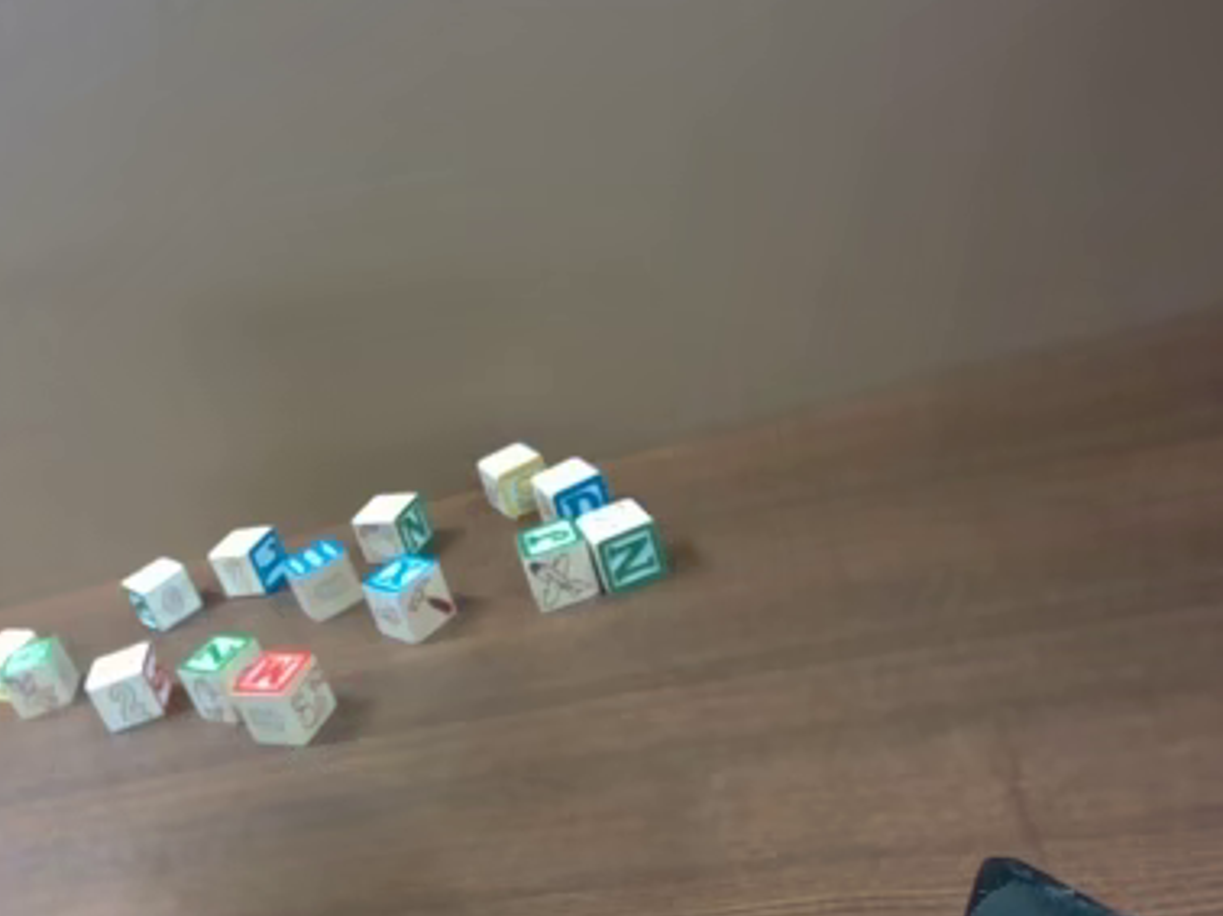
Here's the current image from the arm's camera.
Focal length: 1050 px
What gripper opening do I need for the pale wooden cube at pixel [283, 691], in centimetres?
approximately 4.1 centimetres

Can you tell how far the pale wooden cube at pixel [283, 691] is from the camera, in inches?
approximately 17.9 inches

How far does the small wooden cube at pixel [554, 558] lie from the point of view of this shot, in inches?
approximately 19.1 inches

